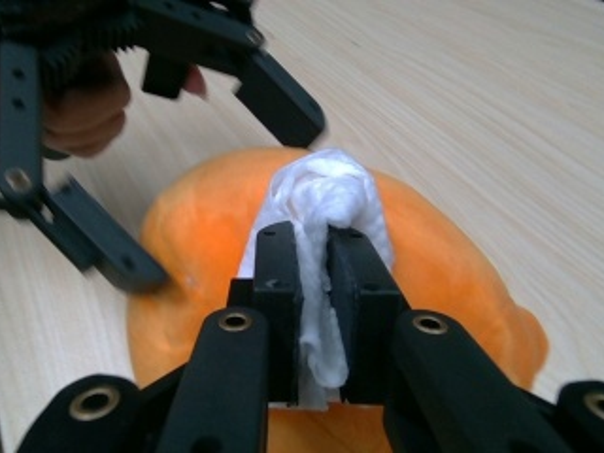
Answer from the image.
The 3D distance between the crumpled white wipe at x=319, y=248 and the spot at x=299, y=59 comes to 31.3 centimeters.
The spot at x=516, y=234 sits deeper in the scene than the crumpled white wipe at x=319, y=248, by 15.3 centimeters.
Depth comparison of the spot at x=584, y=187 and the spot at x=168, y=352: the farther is the spot at x=584, y=187.
